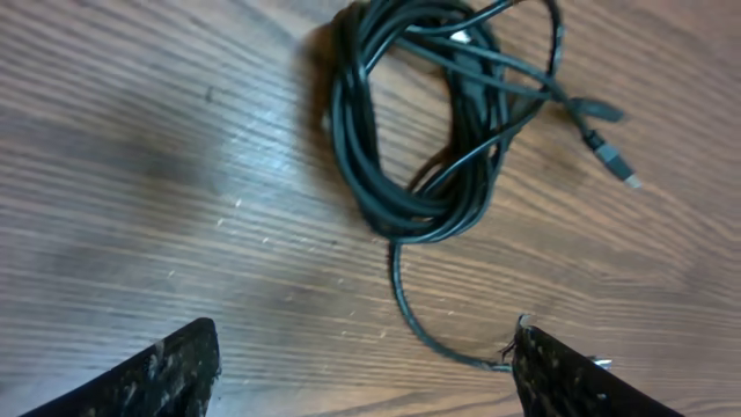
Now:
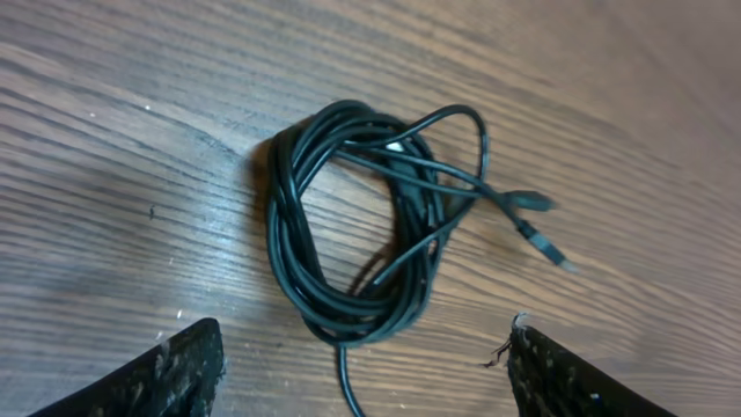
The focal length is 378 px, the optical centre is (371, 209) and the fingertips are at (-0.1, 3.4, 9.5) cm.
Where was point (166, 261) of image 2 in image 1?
[224, 148]
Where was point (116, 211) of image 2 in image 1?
[174, 91]
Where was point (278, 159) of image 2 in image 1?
[344, 34]
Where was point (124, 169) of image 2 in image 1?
[179, 46]
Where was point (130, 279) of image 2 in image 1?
[190, 164]
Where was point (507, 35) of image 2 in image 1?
out of view
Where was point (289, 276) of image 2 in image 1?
[352, 165]
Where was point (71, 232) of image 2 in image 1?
[129, 110]
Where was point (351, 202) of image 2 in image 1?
[408, 100]
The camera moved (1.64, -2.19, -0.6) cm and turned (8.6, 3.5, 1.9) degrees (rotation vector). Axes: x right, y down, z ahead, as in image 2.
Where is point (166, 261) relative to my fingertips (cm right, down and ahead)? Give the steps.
Same point in image 1: (224, 148)
Lens distortion: small
With the camera's turn undone = (224, 148) rotated by (-8.6, -3.5, -1.9) degrees = (198, 210)
Parallax in y = 210 - 261 = -51 px
Pixels from centre = 210 - 209 = 1 px
Depth = (focal length · move down - pixels from centre · move ahead) / parallax = (378 · (-2.19) - 1 · (-0.6)) / (-51) = (-827.82 - (-0.6)) / (-51) = -827.22 / (-51) = 16.2 cm
Right of the camera = (x - centre x) · depth / focal length = (166 - 371) · 16.2 / 378 = -8.8 cm
Down from the camera = (y - centre y) · depth / focal length = (261 - 209) · 16.2 / 378 = 2.2 cm
From the fingertips = (right, down, depth) - fingertips = (-8.8, 2.2, 16.2) - (-0.1, 3.4, 9.5) = (-8.7, -1.2, 6.7) cm
Would the fingertips close on that exact spot? no
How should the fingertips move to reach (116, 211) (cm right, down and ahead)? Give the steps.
Same point in image 1: (174, 91)
Lens distortion: small
With the camera's turn undone = (174, 91) rotated by (-8.6, -3.5, -1.9) degrees = (148, 155)
Parallax in y = 155 - 211 = -56 px
Pixels from centre = 155 - 209 = -54 px
Depth = (focal length · move down - pixels from centre · move ahead) / parallax = (378 · (-2.19) - (-54) · (-0.6)) / (-56) = (-827.82 - 32.4) / (-56) = -860.22 / (-56) = 15.4 cm
Right of the camera = (x - centre x) · depth / focal length = (116 - 371) · 15.4 / 378 = -10.4 cm
Down from the camera = (y - centre y) · depth / focal length = (211 - 209) · 15.4 / 378 = 0.1 cm
From the fingertips = (right, down, depth) - fingertips = (-10.4, 0.1, 15.4) - (-0.1, 3.4, 9.5) = (-10.3, -3.3, 5.9) cm
Would the fingertips close on that exact spot? no
